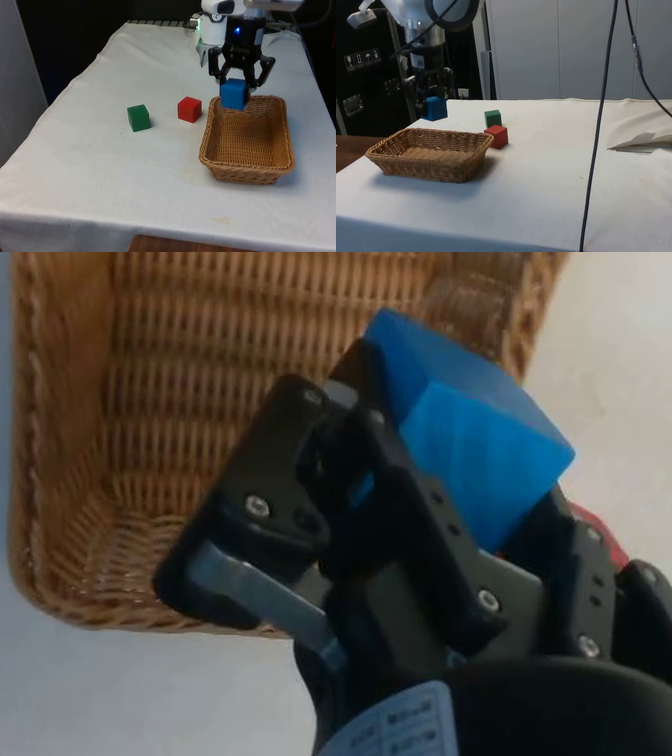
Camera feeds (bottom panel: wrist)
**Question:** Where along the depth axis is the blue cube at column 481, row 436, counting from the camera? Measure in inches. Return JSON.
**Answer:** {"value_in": 8.2}

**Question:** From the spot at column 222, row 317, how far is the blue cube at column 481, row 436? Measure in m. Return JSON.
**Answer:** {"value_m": 0.184}

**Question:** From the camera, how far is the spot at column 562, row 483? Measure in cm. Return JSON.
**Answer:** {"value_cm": 44.2}

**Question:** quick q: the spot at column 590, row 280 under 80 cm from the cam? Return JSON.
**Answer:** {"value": true}

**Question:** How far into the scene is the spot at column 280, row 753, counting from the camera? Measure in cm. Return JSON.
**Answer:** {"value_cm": 51.7}

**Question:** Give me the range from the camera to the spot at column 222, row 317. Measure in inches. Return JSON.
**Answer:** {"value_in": 14.3}

